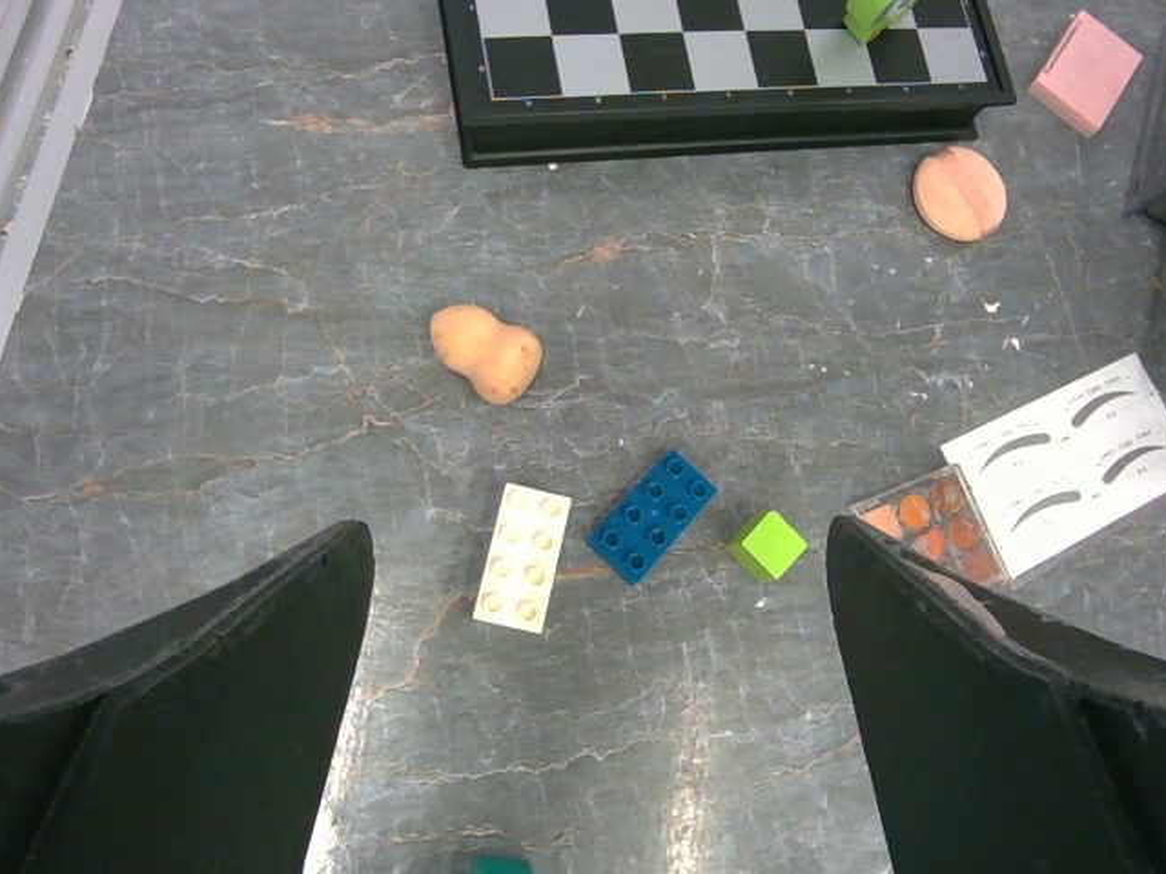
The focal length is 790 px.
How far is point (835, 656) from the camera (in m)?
0.396
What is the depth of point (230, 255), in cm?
38.3
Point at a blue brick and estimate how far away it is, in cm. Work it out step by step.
Location: (654, 514)
Endpoints: (610, 564), (695, 469)
Span in pixels = √((695 − 610)² + (564 − 469)²) = 127 px
Actual span ≈ 6.3 cm
Depth = focal length × actual span / span in pixels = 790 × 6.3 / 127 = 39.2 cm
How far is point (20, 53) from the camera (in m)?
0.388
